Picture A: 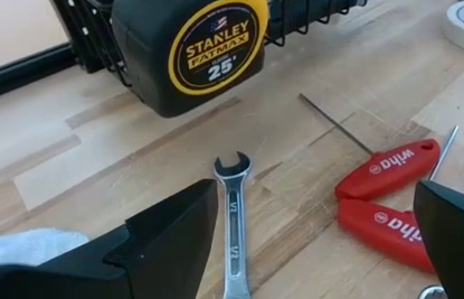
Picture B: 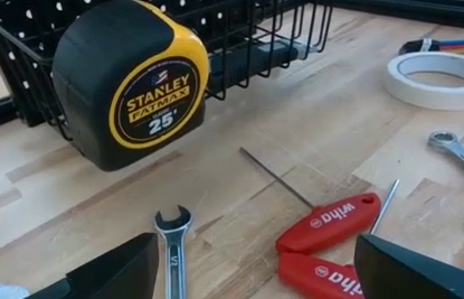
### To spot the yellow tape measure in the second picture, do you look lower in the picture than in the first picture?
yes

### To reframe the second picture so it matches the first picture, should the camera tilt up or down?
down

